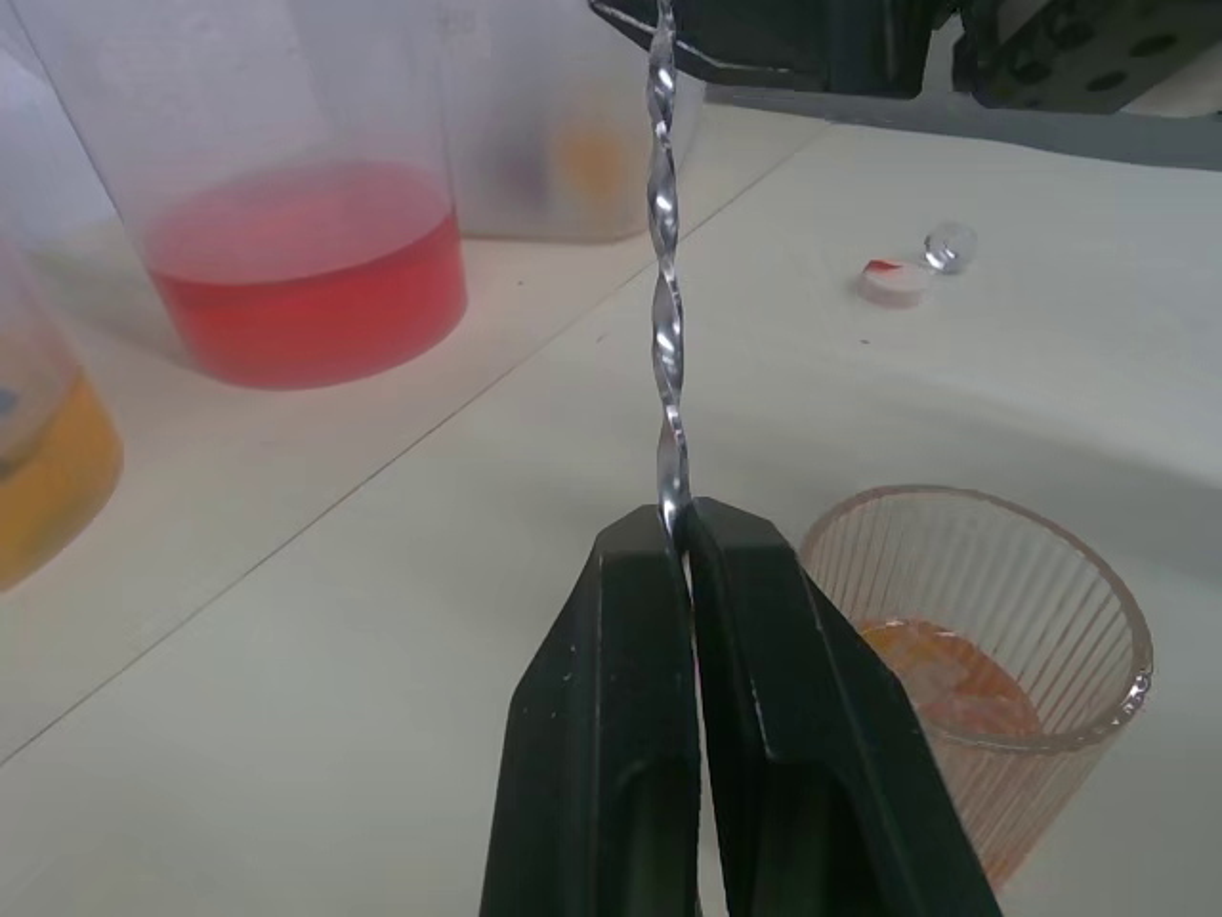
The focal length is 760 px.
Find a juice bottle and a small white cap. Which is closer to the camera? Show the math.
Juice bottle: at (62, 453), depth ~ 30.3 cm
Small white cap: at (892, 285), depth ~ 41.7 cm
Depths: 30.3 < 41.7
Closer: juice bottle
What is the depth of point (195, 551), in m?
0.32
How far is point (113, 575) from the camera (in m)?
0.31
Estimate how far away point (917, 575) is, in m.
0.20
